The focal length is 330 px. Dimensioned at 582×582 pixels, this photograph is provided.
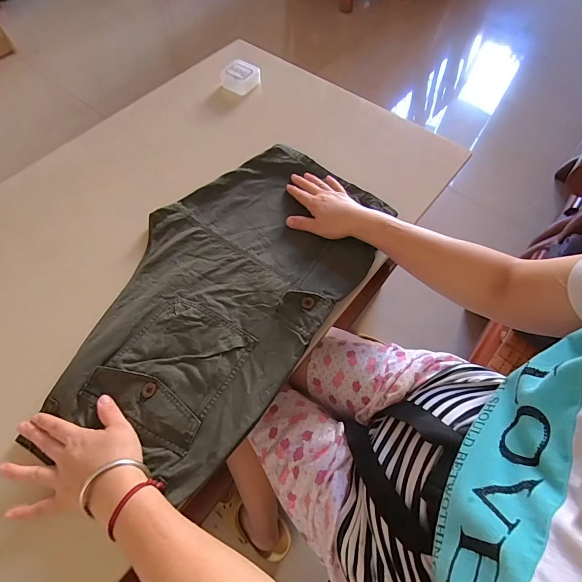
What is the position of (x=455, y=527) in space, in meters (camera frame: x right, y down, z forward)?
(0.116, 0.167, 0.232)

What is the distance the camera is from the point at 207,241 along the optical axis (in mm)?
509

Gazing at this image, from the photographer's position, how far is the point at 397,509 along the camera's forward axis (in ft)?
1.002

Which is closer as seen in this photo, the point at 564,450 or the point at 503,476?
the point at 564,450

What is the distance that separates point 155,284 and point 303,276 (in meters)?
0.210

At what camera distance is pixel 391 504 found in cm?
31.1

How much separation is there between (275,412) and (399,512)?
0.762ft

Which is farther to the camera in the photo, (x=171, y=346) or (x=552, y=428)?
(x=171, y=346)

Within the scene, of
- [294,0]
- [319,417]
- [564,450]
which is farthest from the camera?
[294,0]

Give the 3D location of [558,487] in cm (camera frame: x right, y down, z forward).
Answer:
(16.5, 12.1, 20.2)

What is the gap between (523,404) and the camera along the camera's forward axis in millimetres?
257

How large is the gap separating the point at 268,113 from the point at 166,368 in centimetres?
68.2

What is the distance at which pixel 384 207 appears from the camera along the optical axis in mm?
519

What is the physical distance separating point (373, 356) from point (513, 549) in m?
0.328

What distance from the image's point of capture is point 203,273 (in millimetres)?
482

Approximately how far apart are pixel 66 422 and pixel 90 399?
3.2cm

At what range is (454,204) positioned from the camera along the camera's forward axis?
3.950ft

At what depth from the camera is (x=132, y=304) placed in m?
0.449

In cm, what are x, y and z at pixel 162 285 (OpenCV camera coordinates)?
(-18.3, -0.8, 46.7)

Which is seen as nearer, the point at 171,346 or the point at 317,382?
the point at 171,346

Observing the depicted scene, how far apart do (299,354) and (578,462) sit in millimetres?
264

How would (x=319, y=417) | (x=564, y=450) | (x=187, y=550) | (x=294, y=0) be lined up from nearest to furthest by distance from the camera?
(x=564, y=450) < (x=187, y=550) < (x=319, y=417) < (x=294, y=0)

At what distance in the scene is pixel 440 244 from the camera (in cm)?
42.3
